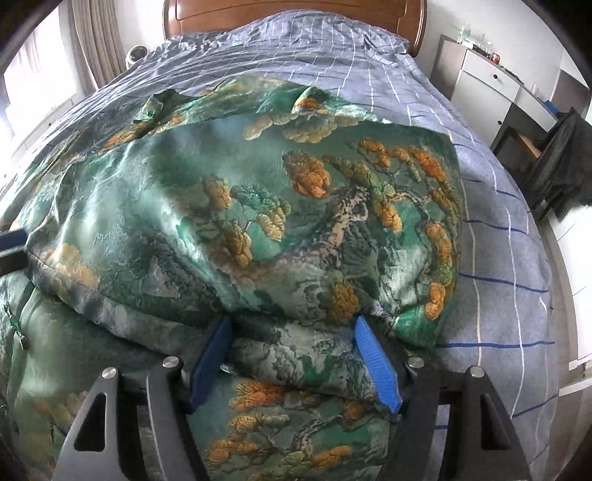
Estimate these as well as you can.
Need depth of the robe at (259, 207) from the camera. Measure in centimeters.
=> 10.8 centimeters
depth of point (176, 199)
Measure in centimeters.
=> 10.8 centimeters
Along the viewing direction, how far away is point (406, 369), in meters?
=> 0.067 meters
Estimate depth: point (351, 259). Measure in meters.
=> 0.102 meters
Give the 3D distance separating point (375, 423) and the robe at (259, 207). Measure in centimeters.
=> 11.6 centimeters
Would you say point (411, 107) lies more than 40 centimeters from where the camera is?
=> no
